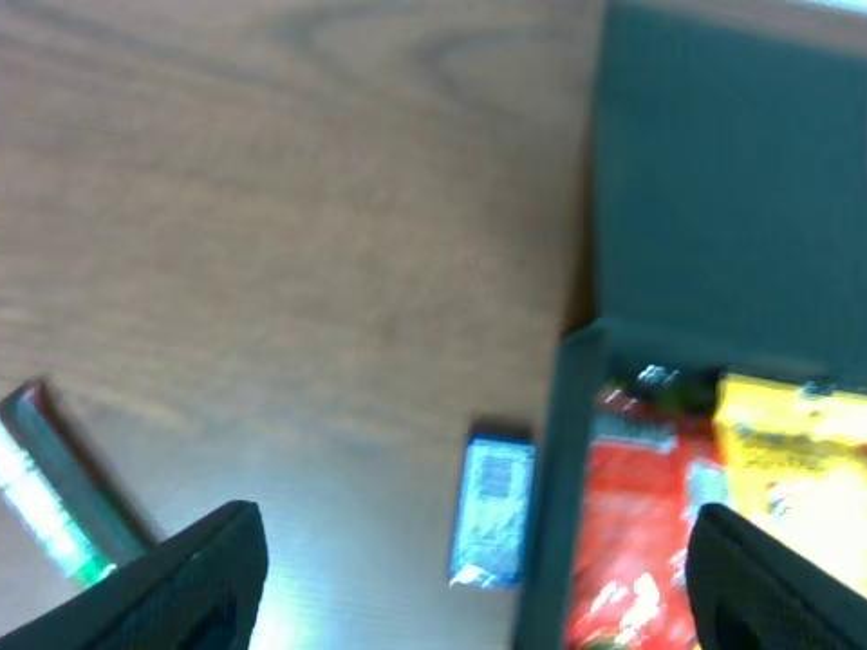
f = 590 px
Suppose I flip the picture like a mirror. Where does the yellow packet at (826, 454) land relative to the red snack packet at (654, 477): left or right? left
If the yellow packet at (826, 454) and the red snack packet at (654, 477) traded places in a tray, with the red snack packet at (654, 477) moving to where the yellow packet at (826, 454) is, which way in the image would the red snack packet at (654, 477) move, right or left? right
